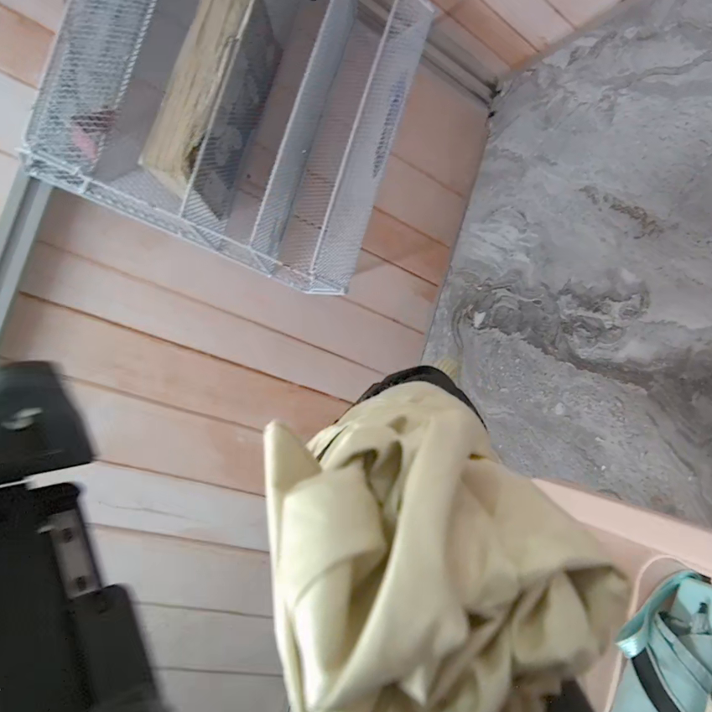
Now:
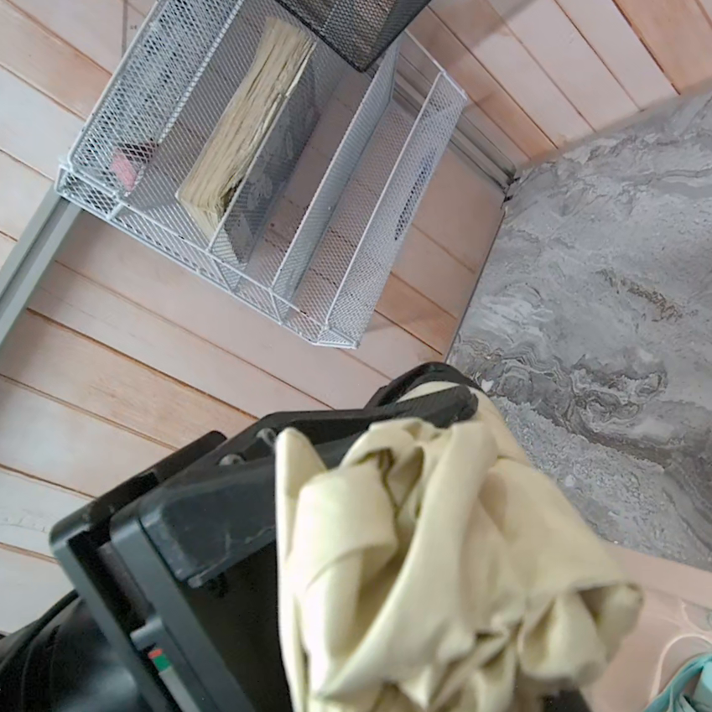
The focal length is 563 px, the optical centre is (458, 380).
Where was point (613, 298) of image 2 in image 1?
[596, 216]
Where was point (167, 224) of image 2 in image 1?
[135, 194]
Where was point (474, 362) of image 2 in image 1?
[466, 295]
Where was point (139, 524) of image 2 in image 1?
moved
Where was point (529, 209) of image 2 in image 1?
[512, 124]
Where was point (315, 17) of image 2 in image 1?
out of view
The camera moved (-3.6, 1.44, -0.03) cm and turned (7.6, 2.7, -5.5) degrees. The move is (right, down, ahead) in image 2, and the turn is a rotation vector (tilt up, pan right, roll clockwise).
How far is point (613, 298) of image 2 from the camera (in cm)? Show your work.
Same point in image 1: (596, 216)
Lens distortion: small, but non-square pixels can throw off triangulation
Depth ≈ 53.3 cm
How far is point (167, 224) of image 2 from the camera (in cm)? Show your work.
Same point in image 1: (135, 194)
Lens distortion: small, but non-square pixels can throw off triangulation
Depth ≈ 52.1 cm
